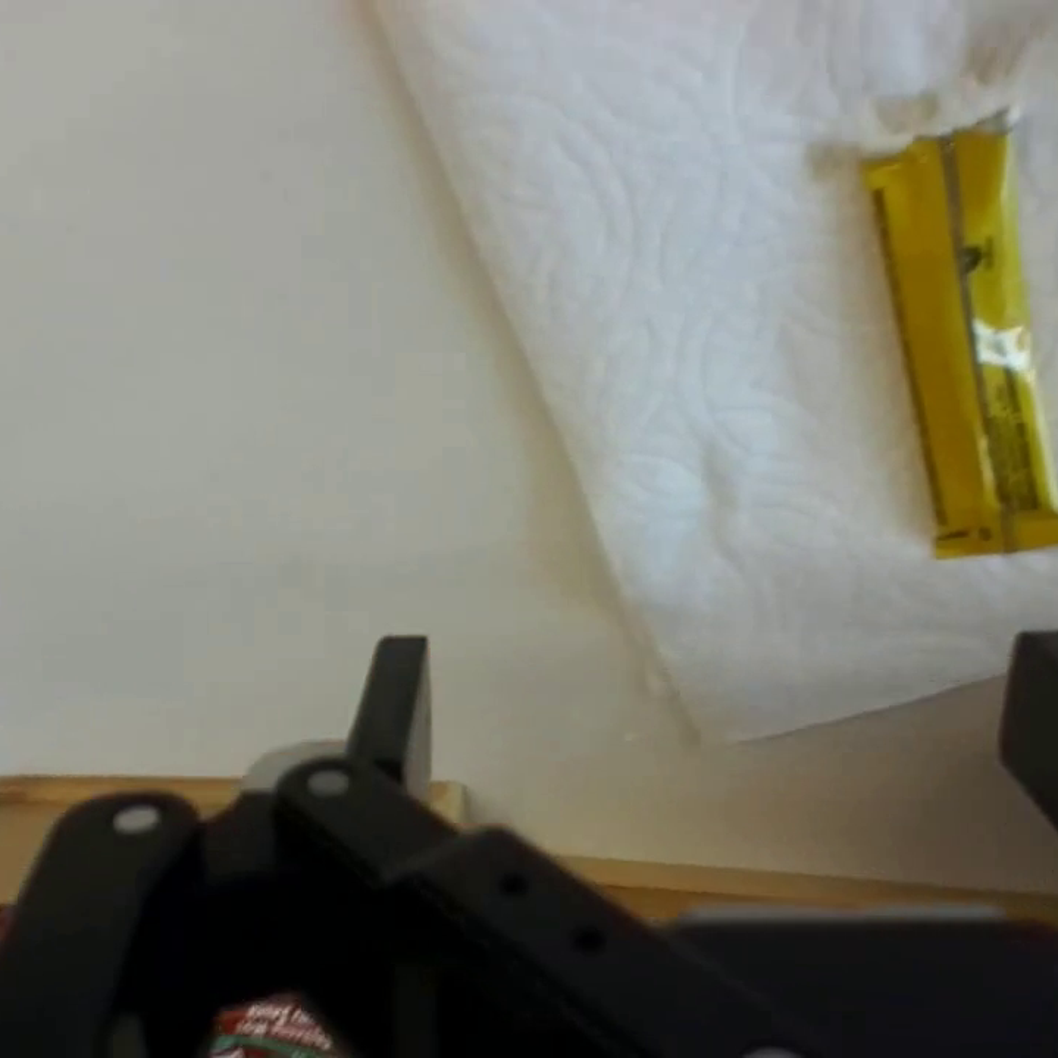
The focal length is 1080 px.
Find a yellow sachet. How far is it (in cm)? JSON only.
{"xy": [941, 185], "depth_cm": 21.6}
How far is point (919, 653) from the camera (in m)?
0.271
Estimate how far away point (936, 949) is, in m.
0.092
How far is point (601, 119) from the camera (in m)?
0.224
